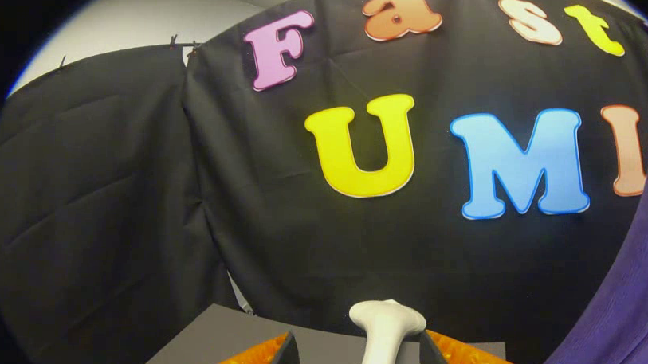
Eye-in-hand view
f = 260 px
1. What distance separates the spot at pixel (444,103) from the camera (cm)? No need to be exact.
57 centimetres, roughly.
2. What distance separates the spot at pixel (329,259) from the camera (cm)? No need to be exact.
75 centimetres, roughly.
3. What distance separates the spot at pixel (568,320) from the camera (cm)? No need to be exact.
37 centimetres, roughly.
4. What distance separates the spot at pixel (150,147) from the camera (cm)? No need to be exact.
73 centimetres, roughly.
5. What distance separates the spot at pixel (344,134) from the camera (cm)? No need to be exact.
69 centimetres, roughly.
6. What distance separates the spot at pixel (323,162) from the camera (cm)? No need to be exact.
73 centimetres, roughly.
